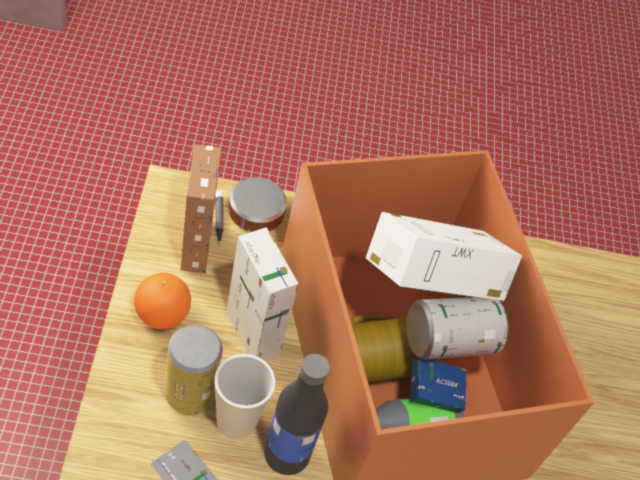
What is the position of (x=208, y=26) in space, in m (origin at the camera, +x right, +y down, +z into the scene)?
(-0.333, -0.637, 2.864)

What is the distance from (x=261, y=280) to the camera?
116.4 cm

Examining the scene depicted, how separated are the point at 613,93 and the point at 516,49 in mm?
330

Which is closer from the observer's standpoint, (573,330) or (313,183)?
(313,183)

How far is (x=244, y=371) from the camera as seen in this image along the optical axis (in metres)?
1.20

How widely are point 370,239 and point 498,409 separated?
0.30 m

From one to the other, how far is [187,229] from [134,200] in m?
1.19

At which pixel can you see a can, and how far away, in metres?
[192, 369], 1.141 metres

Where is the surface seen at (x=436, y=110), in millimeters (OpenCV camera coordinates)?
(341, -379, 2810)

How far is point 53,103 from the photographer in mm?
2586

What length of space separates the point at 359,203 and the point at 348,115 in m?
1.45

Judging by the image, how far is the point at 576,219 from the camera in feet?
8.68

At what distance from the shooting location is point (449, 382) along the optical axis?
1.21 metres

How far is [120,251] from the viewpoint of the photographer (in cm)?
234.0

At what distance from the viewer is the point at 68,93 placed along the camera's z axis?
261.6 centimetres

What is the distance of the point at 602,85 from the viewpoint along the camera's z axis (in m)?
3.00

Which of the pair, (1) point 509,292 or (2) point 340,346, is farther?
(1) point 509,292

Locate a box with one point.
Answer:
[438,385]

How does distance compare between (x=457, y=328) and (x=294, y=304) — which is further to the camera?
(x=294, y=304)
